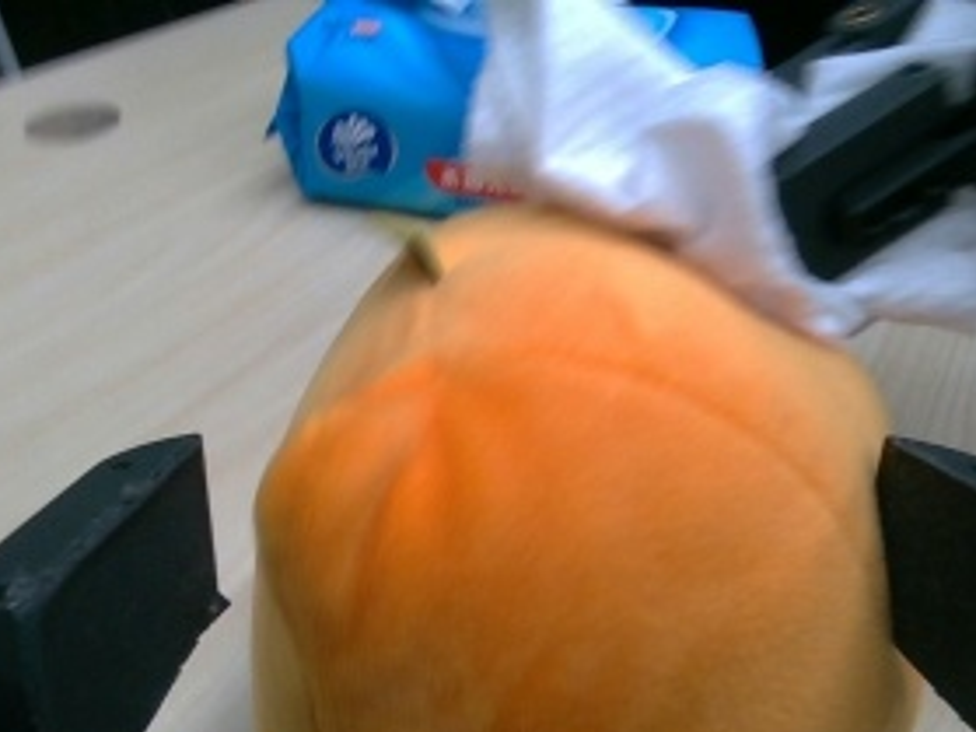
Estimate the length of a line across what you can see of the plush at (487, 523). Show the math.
Real span ~ 7.3 cm
Edge pixels: (257, 523), (876, 523)
Apparent span = 876 - 257 = 619 px
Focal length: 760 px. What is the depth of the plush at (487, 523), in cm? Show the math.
Distance = focal length * real span / apparent span = 760 * 7.3 / 619 = 9.0 cm
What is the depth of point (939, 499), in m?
0.080
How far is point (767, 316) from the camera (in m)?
0.109
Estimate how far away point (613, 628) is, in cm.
8.5
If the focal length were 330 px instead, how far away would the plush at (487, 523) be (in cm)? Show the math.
Distance = focal length * real span / apparent span = 330 * 7.3 / 619 = 3.9 cm
